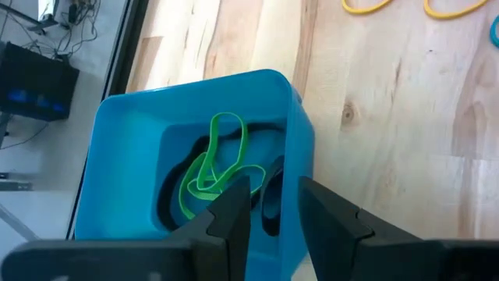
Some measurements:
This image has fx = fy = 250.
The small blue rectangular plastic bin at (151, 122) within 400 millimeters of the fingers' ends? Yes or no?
yes
